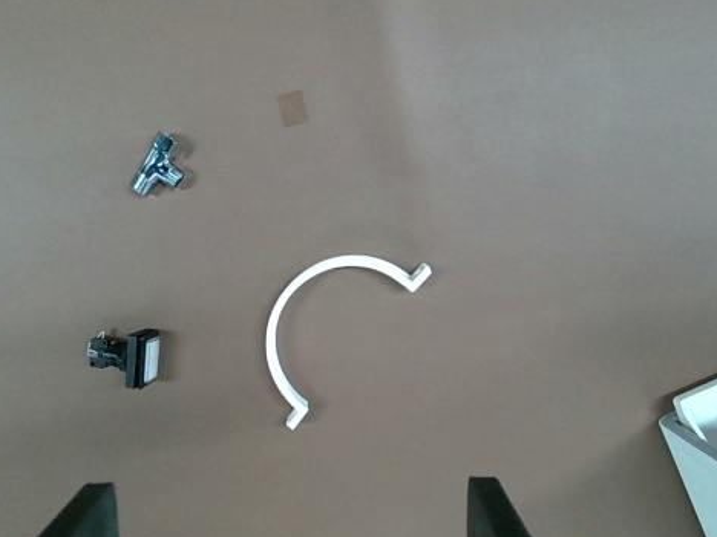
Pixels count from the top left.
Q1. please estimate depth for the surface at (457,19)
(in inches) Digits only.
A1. 21.3

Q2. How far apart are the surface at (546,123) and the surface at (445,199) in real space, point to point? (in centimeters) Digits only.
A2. 11.7

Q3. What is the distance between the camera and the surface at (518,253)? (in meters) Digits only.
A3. 0.568

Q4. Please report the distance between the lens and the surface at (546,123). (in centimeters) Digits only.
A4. 55.6

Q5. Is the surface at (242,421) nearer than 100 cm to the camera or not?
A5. Yes.

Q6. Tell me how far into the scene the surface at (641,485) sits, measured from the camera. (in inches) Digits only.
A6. 23.7

